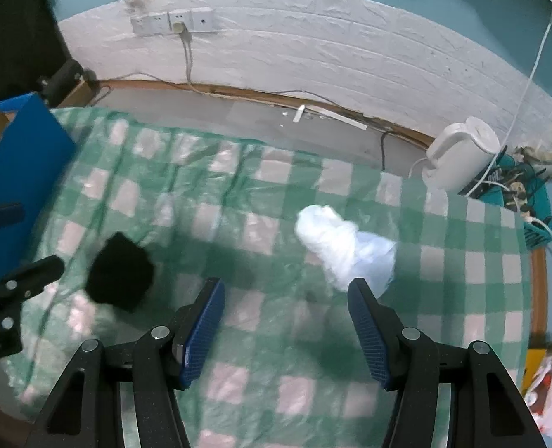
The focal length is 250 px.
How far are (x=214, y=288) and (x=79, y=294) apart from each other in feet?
0.667

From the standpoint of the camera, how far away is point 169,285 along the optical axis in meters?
0.215

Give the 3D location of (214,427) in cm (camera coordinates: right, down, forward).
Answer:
(-5.6, 17.7, 16.4)

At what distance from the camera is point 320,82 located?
0.681 metres

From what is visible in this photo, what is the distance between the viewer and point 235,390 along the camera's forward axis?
0.183 meters

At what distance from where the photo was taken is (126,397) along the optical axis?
166 millimetres

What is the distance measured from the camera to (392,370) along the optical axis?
6.1 cm

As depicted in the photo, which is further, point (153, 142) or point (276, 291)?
point (153, 142)

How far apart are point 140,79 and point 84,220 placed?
92.3 centimetres

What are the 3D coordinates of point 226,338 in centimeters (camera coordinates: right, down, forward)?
(-4.3, 9.8, 20.2)

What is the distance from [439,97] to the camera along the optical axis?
0.561 m

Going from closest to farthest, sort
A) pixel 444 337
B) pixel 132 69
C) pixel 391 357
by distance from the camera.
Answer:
pixel 391 357
pixel 444 337
pixel 132 69

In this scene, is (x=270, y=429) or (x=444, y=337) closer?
(x=270, y=429)

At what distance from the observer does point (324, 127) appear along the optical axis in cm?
75.9

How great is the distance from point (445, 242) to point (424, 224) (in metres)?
0.033

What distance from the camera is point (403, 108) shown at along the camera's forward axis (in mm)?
655

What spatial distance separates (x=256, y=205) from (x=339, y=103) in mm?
652

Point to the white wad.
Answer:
(345, 248)
